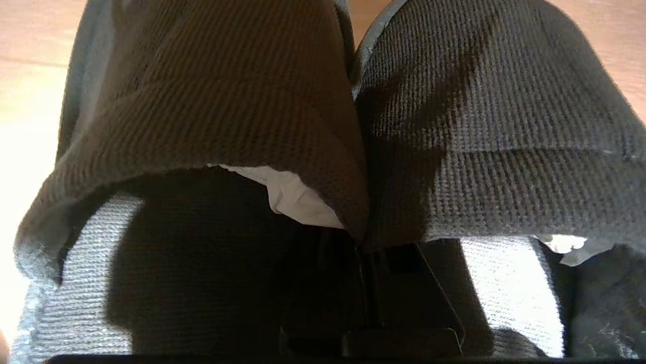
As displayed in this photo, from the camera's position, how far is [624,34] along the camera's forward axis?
341mm

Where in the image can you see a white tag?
[282,194]

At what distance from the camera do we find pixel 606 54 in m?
0.345

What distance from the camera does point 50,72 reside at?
28.4 centimetres
